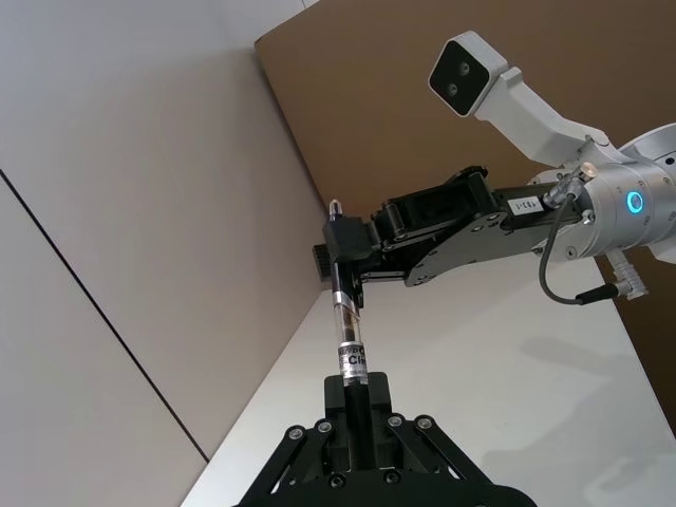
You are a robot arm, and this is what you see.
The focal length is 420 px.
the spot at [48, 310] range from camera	446mm
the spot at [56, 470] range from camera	421mm
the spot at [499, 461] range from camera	376mm
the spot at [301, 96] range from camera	832mm
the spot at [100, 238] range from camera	516mm
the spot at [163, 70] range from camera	660mm
